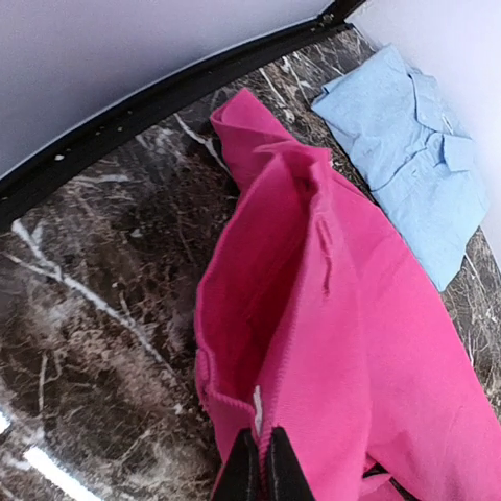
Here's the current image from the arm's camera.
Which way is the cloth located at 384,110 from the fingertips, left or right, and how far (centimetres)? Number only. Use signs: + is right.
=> 14.2
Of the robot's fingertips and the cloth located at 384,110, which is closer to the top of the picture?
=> the cloth located at 384,110
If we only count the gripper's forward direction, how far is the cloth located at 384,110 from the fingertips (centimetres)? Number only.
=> 33.3
